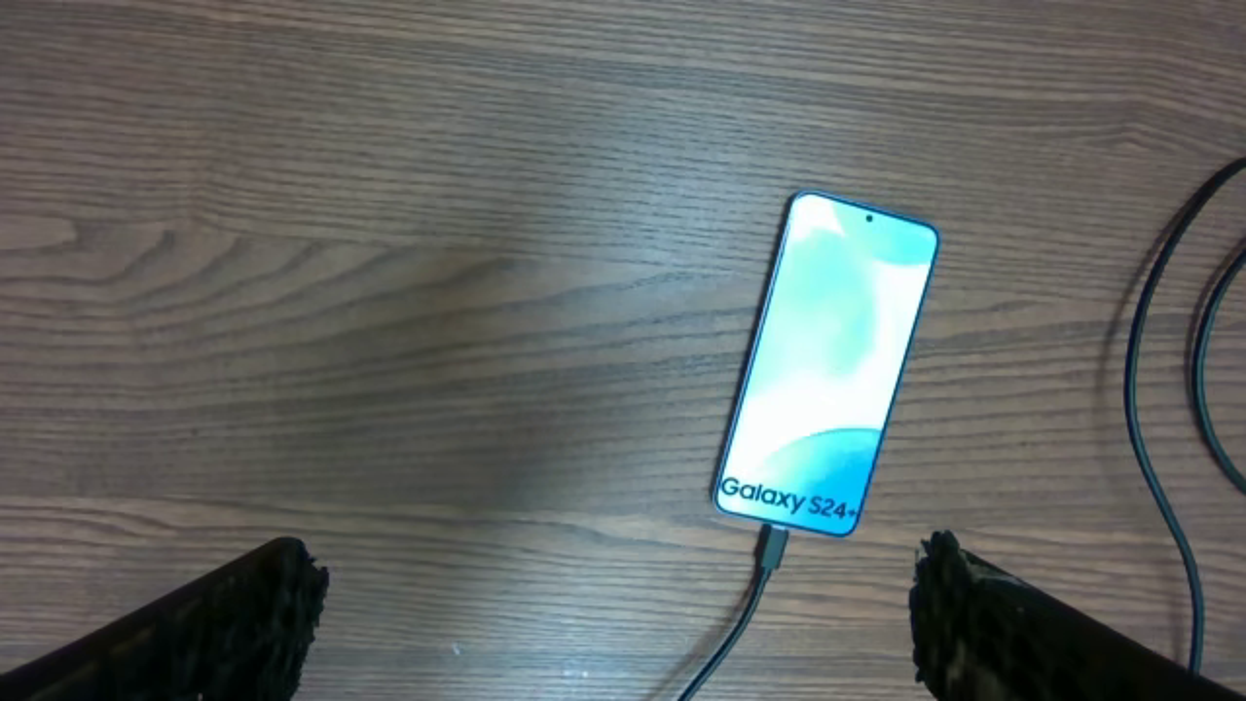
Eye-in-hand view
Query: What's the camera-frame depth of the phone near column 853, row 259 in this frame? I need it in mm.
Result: 298 mm
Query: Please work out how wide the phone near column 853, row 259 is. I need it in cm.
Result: 7.4 cm
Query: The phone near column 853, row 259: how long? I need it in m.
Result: 0.158 m
